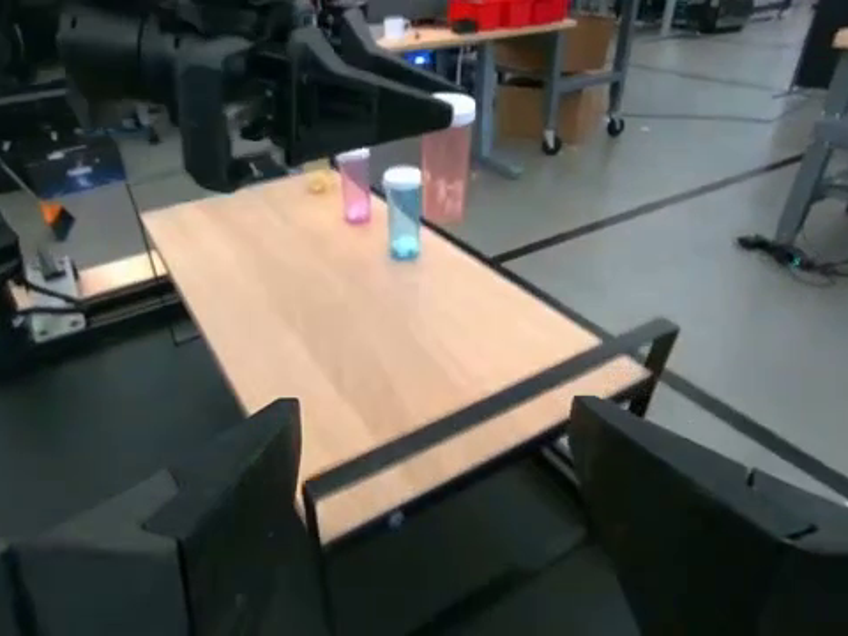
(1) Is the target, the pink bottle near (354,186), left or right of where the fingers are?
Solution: left
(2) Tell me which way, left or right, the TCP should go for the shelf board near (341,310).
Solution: left
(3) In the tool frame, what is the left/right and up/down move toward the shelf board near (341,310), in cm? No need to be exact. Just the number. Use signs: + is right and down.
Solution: -4, 7
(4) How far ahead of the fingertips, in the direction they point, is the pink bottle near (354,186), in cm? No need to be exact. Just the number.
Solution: 38
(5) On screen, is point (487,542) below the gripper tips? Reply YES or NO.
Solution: YES
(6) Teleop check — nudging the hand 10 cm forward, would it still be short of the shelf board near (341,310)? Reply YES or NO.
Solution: YES
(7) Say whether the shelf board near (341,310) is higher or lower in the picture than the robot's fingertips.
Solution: higher
